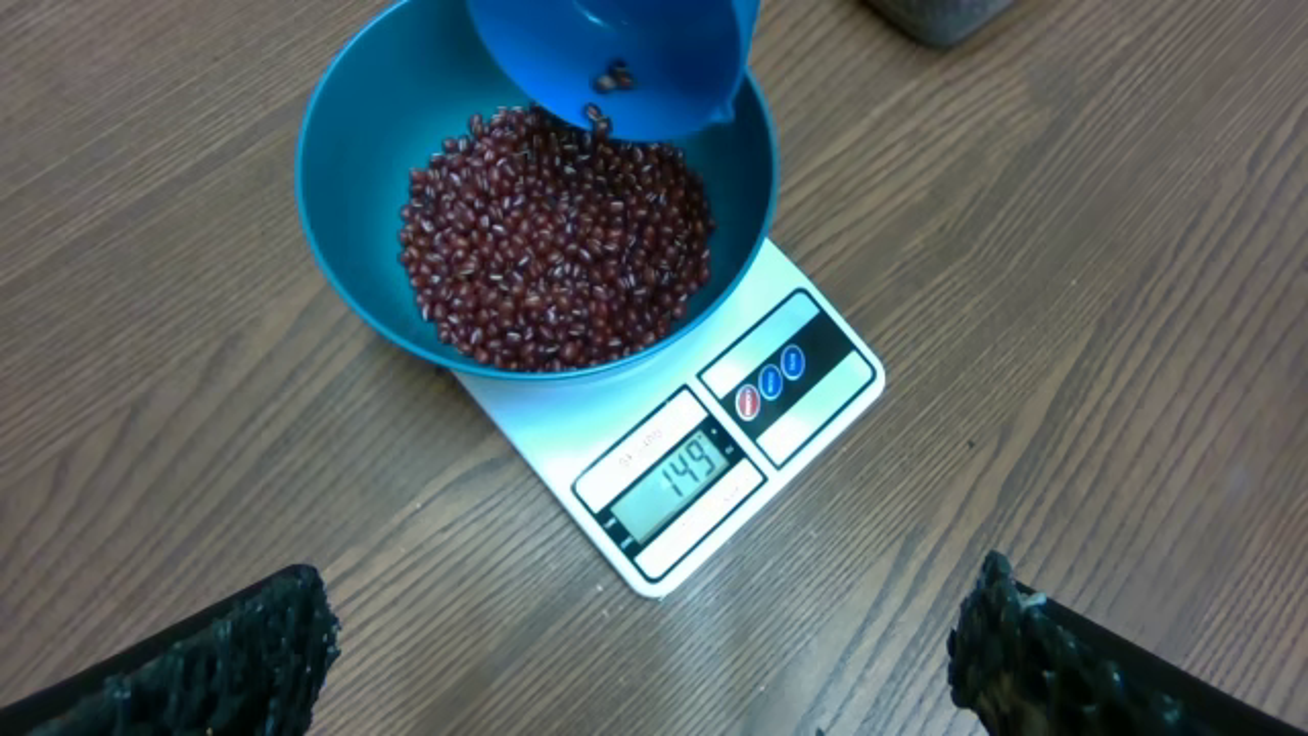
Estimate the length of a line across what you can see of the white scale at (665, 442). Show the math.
Actual span: about 15.0 cm
Opposite edges: (553, 491), (807, 282)
Span in pixels = sqrt((807 - 553)^2 + (491 - 282)^2) = 329 px
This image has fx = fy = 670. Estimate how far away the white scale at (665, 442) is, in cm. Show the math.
Distance = focal length * actual span / span in pixels = 670 * 15.0 / 329 = 30.5 cm
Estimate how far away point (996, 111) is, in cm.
37.5
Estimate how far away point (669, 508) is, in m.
0.283
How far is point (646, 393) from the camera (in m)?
0.293
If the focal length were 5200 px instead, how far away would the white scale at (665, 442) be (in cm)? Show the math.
Distance = focal length * actual span / span in pixels = 5200 * 15.0 / 329 = 237.1 cm
